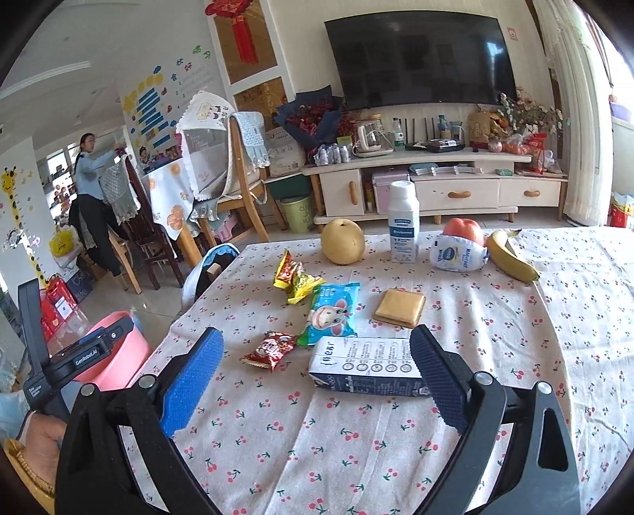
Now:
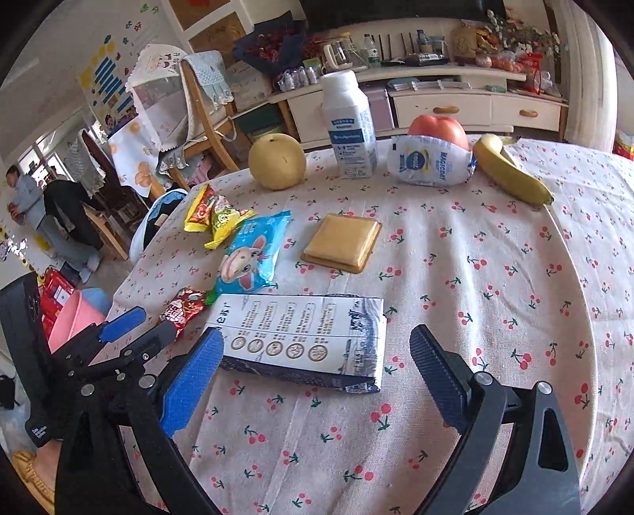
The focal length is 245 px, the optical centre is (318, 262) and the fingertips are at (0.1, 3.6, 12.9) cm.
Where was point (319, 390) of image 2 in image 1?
[396, 398]
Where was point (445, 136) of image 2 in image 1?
[469, 236]
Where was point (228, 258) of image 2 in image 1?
[315, 312]
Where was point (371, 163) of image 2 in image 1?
[415, 252]
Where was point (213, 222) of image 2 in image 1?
[295, 283]
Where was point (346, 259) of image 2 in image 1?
[406, 319]
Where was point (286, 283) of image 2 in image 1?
[363, 333]
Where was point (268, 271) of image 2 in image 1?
[353, 324]
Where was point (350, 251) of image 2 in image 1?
[408, 314]
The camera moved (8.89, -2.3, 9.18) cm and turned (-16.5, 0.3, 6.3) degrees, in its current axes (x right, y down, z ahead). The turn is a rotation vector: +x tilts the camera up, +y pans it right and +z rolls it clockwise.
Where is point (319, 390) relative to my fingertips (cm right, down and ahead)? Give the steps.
Same point in image 1: (396, 398)
Lens distortion: too large to triangulate
Estimated depth ≈ 14.9 cm
Right of the camera ≈ 0.1 cm
Down from the camera ≈ 8.6 cm
From the fingertips = (right, down, depth) - fingertips = (0.1, 8.6, 14.9) - (0.1, 3.6, 12.9) = (0.0, 5.0, 2.0) cm
Is that point where the fingertips would close? no
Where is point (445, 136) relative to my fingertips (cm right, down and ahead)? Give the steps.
Same point in image 1: (469, 236)
Lens distortion: too large to triangulate
Estimated depth ≈ 20.9 cm
Right of the camera ≈ 13.5 cm
Down from the camera ≈ -13.3 cm
From the fingertips = (right, down, depth) - fingertips = (13.5, -13.3, 20.9) - (0.1, 3.6, 12.9) = (13.4, -16.9, 8.0) cm
Is that point where the fingertips would close? no
